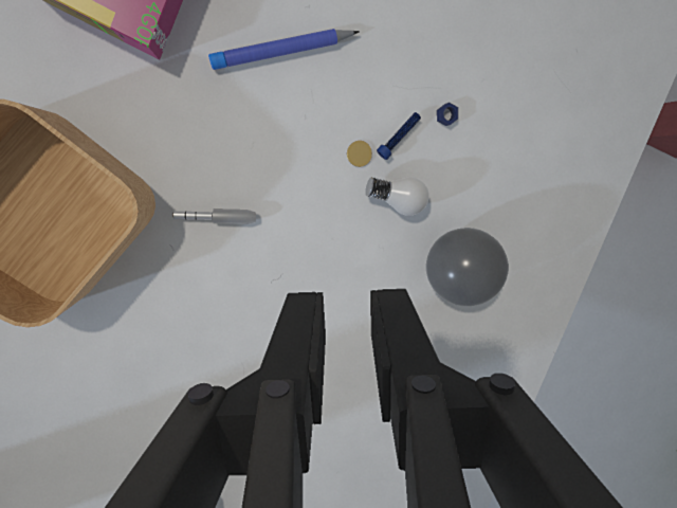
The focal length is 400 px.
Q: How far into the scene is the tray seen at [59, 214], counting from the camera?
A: 29.5 centimeters
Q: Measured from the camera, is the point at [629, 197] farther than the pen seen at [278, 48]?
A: Yes
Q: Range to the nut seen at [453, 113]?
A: 33.8 centimeters
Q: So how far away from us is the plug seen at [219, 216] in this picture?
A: 30.9 centimeters
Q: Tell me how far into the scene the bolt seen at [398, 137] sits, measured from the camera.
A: 32.8 centimeters
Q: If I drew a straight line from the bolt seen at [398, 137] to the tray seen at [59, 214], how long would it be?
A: 26.7 centimeters
